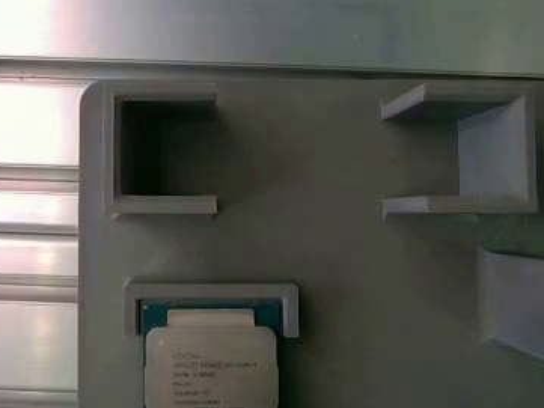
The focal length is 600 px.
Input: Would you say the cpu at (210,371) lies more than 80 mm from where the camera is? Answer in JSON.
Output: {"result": true}
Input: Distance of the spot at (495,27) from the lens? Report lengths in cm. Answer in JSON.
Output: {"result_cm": 22.9}
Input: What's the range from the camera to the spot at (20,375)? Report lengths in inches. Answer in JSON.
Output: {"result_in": 8.2}
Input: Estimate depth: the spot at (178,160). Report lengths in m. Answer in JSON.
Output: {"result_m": 0.208}
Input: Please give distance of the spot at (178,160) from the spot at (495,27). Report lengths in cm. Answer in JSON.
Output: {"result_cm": 12.7}
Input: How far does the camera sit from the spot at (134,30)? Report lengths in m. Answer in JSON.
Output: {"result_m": 0.212}
